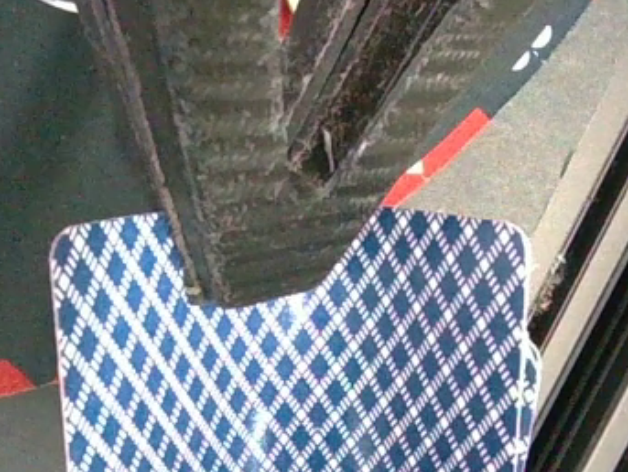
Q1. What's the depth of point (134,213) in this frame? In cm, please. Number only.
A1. 17.6

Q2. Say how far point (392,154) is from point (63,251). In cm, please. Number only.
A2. 3.5

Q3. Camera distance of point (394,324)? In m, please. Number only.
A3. 0.081

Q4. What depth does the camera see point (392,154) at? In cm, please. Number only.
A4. 7.2

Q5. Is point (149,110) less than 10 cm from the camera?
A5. Yes.

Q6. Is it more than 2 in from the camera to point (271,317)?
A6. Yes.

